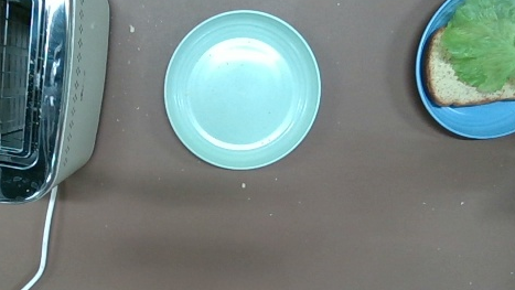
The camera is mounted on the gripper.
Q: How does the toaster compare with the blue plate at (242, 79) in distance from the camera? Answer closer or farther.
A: closer
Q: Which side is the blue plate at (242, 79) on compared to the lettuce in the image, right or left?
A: left
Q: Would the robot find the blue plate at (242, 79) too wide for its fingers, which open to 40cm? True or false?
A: false
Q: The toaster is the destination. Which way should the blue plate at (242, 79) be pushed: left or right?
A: left
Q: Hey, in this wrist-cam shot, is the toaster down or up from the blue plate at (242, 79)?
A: up
